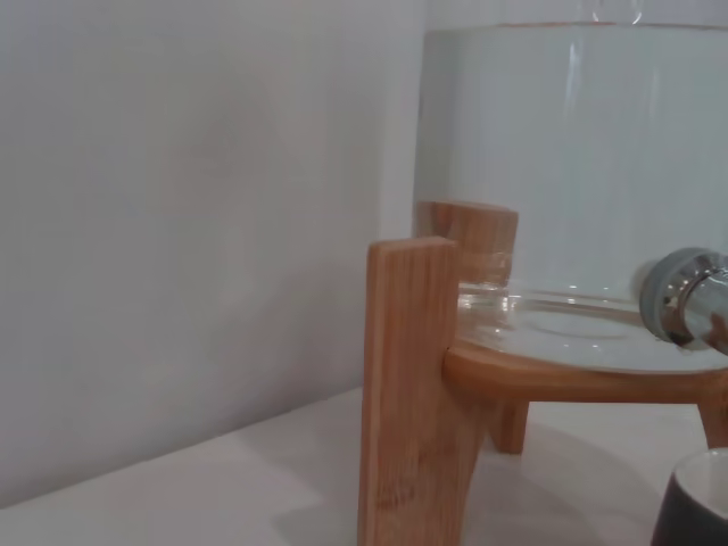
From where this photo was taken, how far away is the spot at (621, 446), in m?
About 0.415 meters.

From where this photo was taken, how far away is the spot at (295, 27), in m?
Close to 0.388 meters.

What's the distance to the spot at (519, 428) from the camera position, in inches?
15.3 inches from the camera.

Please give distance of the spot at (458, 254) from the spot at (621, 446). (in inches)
About 9.0 inches, straight-line.

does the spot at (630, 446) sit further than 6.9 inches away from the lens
Yes.

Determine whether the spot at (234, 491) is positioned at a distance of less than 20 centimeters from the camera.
No.

